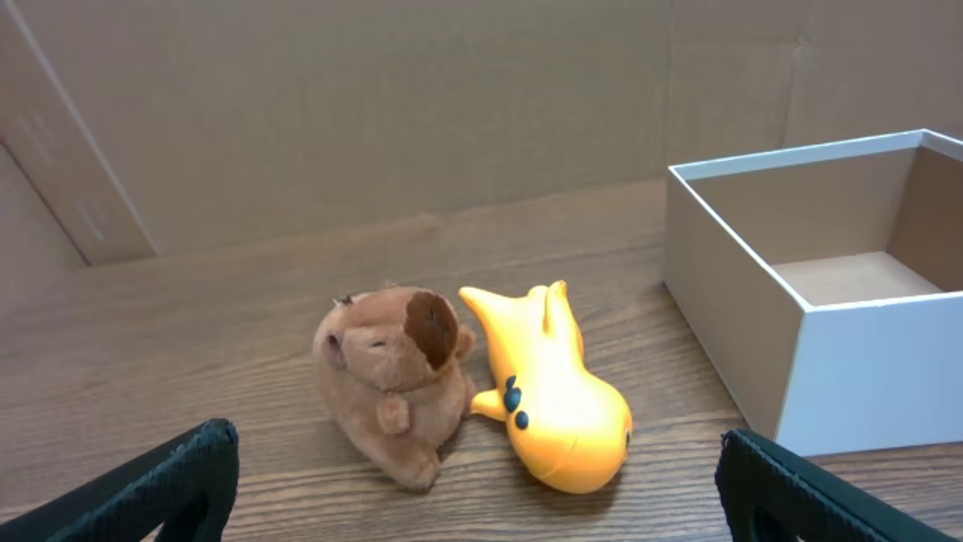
- If a zoomed-in crop is centered on the yellow toy and I want it on the brown plush animal instead, which way do I slide the crop, left or right?
= left
- In a left-right flipped copy of this image, is the gripper to the left or right of the brown plush animal?
= left
